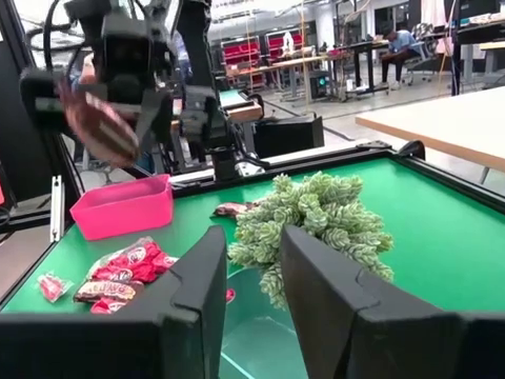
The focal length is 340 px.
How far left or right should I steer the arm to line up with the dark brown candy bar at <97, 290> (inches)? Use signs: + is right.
-6.7

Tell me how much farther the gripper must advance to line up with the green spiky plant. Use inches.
7.2

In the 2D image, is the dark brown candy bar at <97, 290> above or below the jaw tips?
below

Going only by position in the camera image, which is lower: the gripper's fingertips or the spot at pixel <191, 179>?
the gripper's fingertips

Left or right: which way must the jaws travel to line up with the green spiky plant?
right

